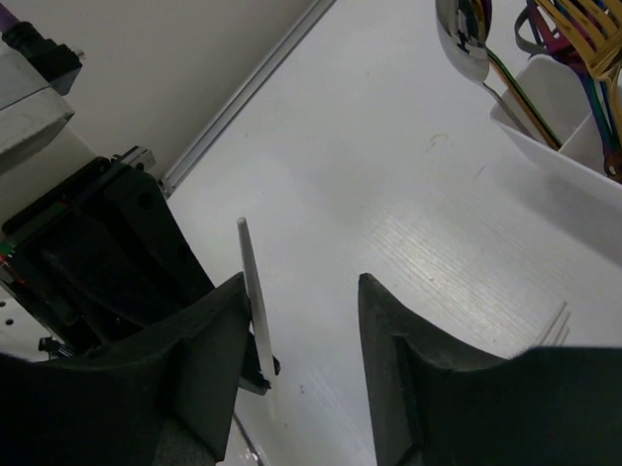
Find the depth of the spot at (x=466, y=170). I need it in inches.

15.9 in

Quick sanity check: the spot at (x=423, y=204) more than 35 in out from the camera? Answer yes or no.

no

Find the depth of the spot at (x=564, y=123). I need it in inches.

10.2 in

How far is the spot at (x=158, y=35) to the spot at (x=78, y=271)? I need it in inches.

21.7 in

